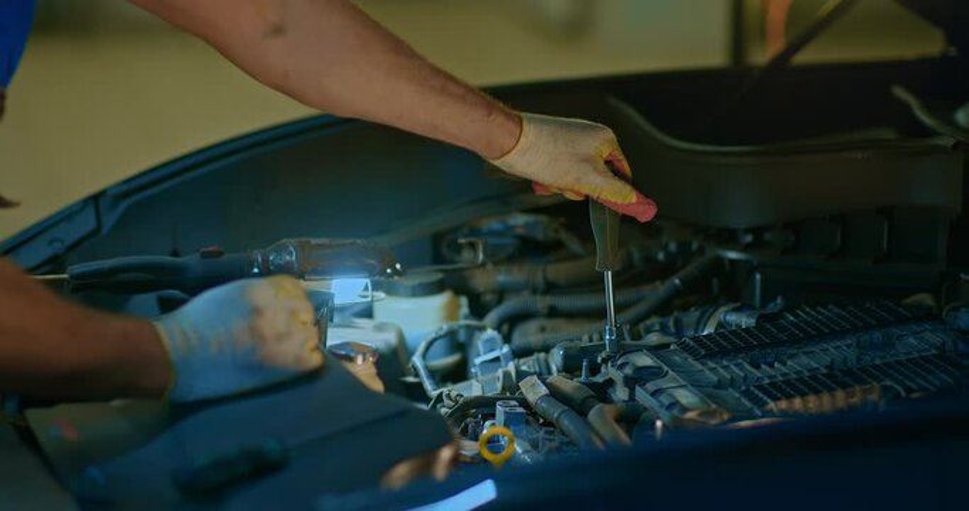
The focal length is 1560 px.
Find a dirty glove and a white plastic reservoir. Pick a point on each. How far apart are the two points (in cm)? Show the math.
Dirty glove: at (240, 338), depth ≈ 123.4 cm
White plastic reservoir: at (420, 310), depth ≈ 178.6 cm
Gap across the image ≈ 12.0 cm
Depth gap = 178.6 - 123.4 = 55.2 cm
Total distance = √(gap across the image² + depth gap²) = √(12.0² + 55.2²) = 56.5 cm
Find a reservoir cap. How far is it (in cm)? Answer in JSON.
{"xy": [414, 284], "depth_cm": 178.9}
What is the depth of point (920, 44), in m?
2.041
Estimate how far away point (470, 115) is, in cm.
148.9
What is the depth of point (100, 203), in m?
1.762
